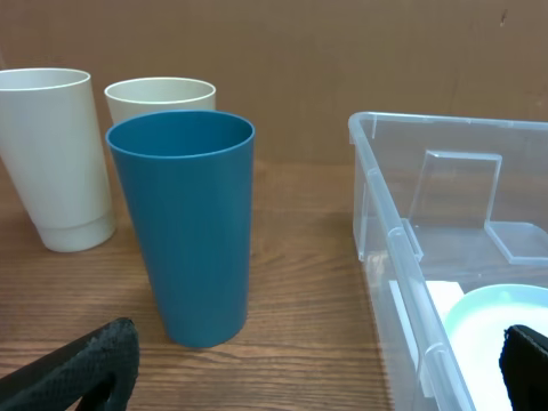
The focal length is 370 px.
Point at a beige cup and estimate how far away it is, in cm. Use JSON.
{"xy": [133, 103], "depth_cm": 28.2}
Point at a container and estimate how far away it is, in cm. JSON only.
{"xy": [493, 198], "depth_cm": 45.9}
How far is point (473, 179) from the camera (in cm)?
44.4
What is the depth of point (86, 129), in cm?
33.6
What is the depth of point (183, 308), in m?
0.27
